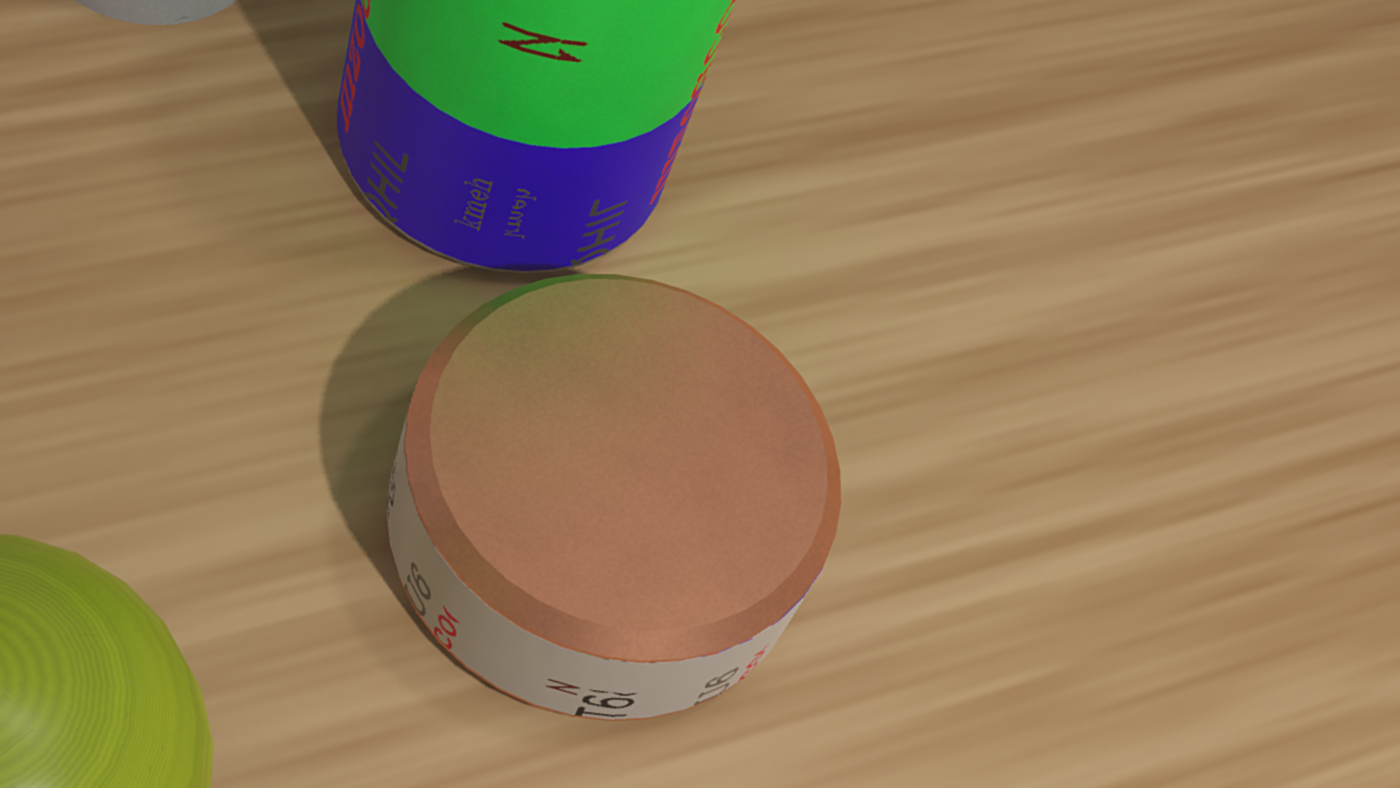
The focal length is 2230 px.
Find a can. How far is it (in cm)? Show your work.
Location: (610, 496)
Edges: (402, 432), (823, 565)
Span in pixels = sqrt((823 - 402)^2 + (565 - 432)^2) = 442 px
Physical span: about 8.3 cm
Distance from the camera = focal length * physical span / span in pixels = 2230 * 8.3 / 442 = 41.9 cm
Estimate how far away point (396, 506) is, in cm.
42.3
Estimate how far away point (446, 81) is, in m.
0.43
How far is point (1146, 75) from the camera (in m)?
0.56
